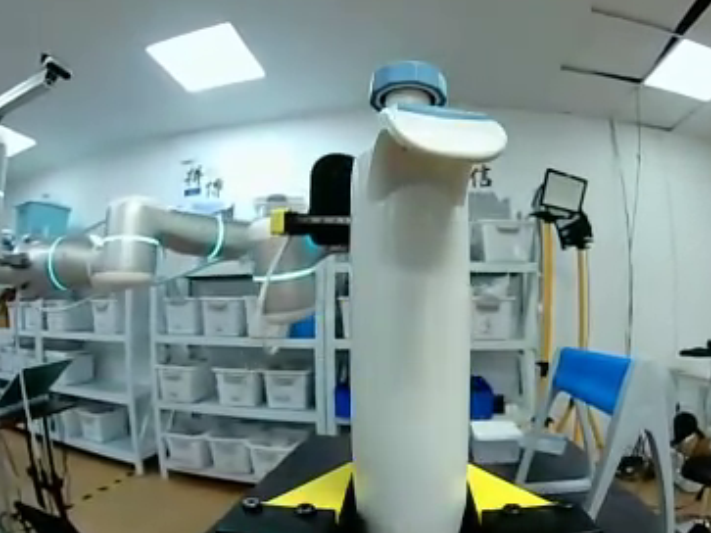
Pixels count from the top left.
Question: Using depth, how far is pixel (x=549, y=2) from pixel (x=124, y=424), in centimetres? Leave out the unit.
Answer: 398

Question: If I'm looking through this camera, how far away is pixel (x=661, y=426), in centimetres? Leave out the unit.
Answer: 33

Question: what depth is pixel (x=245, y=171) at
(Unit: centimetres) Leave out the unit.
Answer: 308

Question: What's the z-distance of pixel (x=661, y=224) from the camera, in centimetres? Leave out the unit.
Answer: 247

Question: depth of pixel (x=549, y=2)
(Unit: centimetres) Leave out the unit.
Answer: 162

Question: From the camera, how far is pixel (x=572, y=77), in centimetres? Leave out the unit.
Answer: 225

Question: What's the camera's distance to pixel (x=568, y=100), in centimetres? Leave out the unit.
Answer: 254

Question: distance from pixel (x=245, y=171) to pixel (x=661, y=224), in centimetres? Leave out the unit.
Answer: 318

